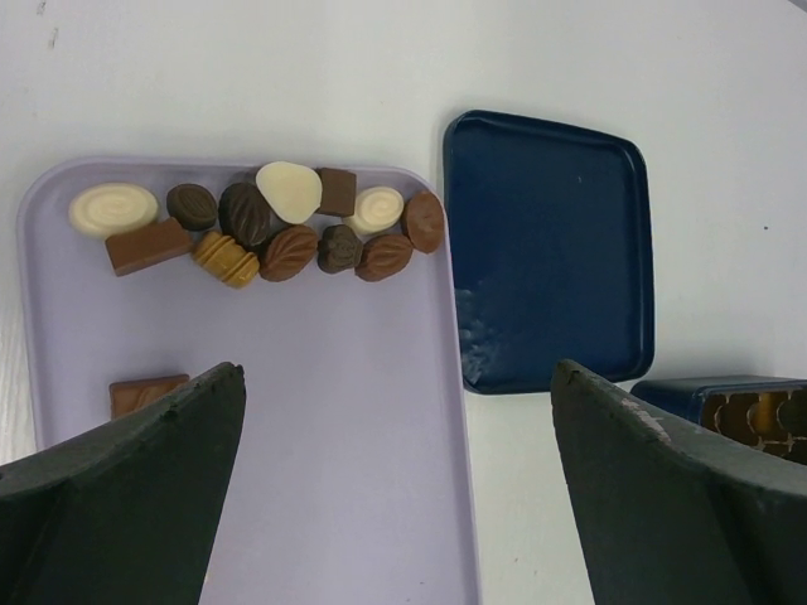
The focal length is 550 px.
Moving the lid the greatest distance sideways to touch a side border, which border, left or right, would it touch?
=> Left.
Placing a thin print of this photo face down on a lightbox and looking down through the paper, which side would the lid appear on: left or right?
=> Left.
